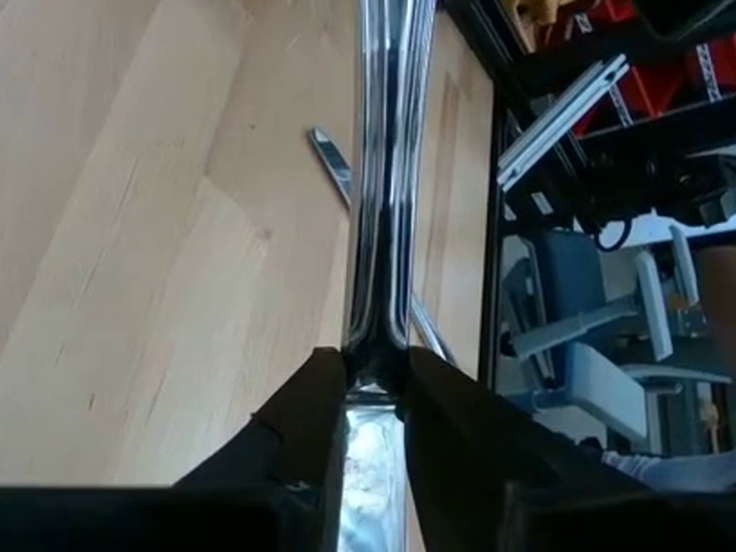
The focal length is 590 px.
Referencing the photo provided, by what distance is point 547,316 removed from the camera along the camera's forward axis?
1552 mm

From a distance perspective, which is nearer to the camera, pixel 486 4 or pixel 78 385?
pixel 78 385

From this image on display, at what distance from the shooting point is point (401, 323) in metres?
0.10

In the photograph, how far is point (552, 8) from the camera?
1.28 meters

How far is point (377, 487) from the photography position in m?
0.10

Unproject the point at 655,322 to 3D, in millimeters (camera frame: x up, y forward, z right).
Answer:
(-101, 1359, 628)

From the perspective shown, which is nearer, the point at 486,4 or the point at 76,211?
the point at 76,211

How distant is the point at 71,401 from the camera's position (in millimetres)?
181

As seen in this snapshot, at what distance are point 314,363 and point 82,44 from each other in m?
0.18

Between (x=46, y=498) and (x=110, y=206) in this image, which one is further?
(x=110, y=206)

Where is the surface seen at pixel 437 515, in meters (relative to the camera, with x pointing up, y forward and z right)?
(-0.032, 0.080, 0.009)

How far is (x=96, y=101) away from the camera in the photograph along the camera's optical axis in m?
0.20

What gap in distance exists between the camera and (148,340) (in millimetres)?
209

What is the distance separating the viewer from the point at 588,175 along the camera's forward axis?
0.72 metres

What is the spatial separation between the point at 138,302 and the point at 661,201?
63.5cm

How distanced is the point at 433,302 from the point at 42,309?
27.0 centimetres

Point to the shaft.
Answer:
(376, 325)

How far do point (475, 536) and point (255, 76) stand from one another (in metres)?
0.26
